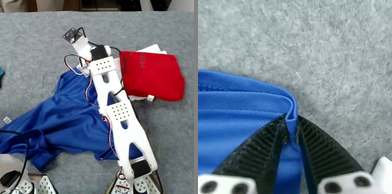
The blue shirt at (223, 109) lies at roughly 11.9 centimetres from the camera.
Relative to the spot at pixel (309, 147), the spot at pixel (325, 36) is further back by 2.3 centimetres.
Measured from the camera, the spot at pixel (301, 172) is 13.0 centimetres away.
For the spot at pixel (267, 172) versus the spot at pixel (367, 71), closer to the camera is the spot at pixel (267, 172).
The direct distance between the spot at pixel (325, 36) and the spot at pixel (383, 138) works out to 8.5 centimetres.
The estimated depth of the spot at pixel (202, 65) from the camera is 12.0 centimetres.
